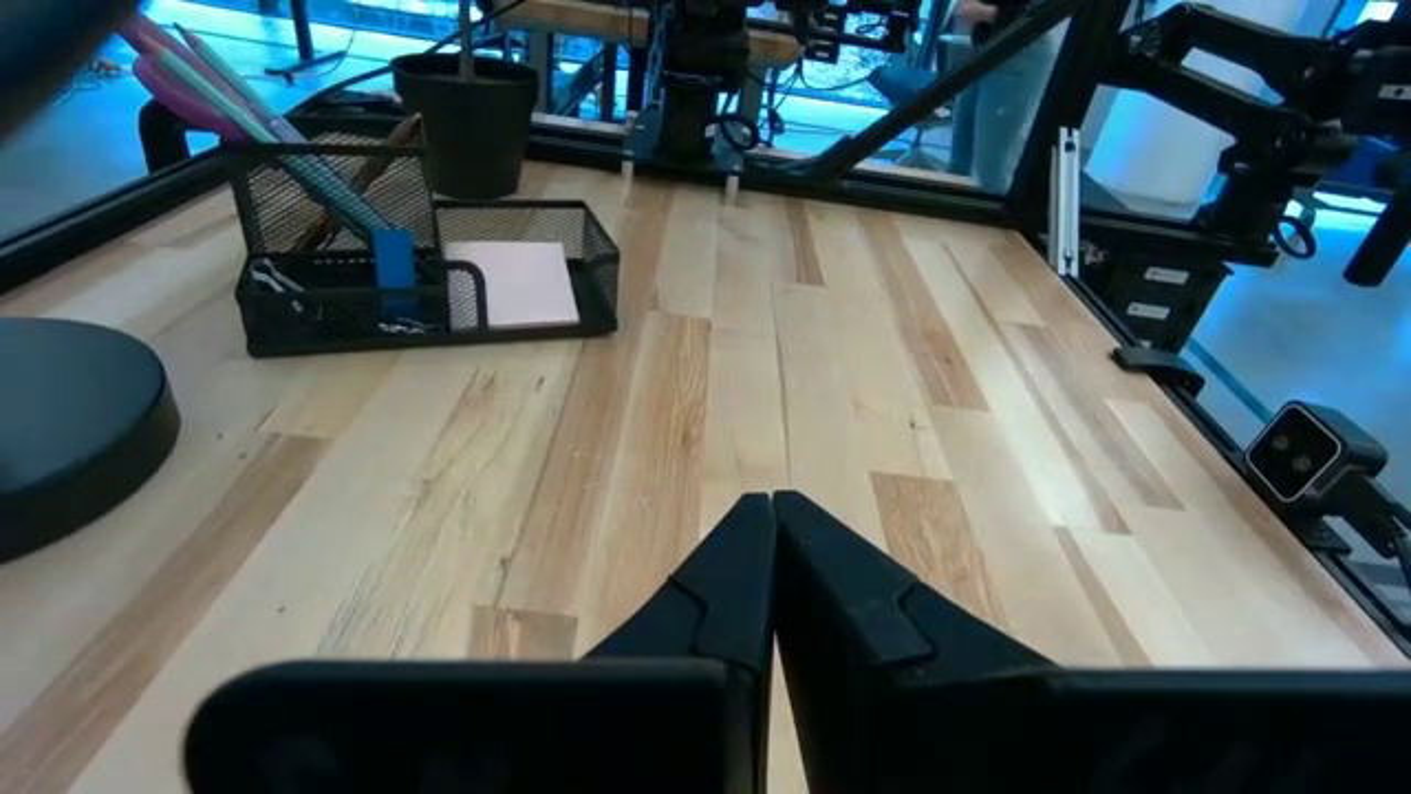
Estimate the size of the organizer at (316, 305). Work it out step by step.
Actual size ≈ 20.5 cm
Edges: (249, 248), (601, 226)
Apparent size = √((601 - 249)² + (248 - 226)²) = 353 px
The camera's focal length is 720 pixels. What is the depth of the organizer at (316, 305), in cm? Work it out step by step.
Depth = focal length · actual size / apparent size = 720 · 20.5 / 353 = 41.8 cm
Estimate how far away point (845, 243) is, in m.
0.649
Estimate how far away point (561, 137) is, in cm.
76.1
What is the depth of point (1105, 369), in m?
0.513
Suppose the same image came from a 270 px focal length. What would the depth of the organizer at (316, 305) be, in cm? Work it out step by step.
Depth = focal length · actual size / apparent size = 270 · 20.5 / 353 = 15.7 cm
